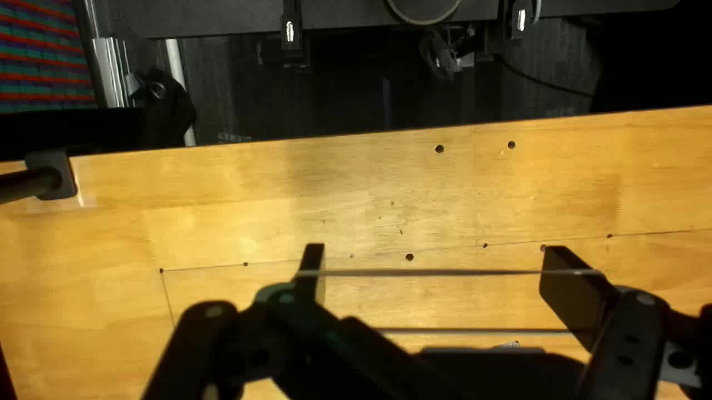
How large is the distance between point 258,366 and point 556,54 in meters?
1.19

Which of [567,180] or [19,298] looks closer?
[567,180]

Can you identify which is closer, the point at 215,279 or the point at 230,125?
the point at 215,279

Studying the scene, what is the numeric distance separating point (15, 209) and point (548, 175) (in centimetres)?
62.0

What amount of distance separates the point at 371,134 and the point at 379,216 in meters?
0.10

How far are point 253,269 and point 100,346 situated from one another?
0.23 meters

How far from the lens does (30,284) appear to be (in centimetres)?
50.8

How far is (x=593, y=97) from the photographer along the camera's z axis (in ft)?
3.58

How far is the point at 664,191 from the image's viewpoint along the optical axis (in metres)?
0.47

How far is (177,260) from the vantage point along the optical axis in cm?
49.9

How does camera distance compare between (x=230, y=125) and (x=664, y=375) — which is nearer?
(x=664, y=375)

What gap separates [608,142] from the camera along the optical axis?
1.481 feet

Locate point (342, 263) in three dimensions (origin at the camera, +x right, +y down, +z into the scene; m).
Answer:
(-0.019, 0.074, 0.495)

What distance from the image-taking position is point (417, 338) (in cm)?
51.9

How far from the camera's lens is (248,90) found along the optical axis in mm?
1089

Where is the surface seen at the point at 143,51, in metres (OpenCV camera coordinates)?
(-0.567, -0.397, 1.076)

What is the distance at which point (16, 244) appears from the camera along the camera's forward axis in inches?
19.41
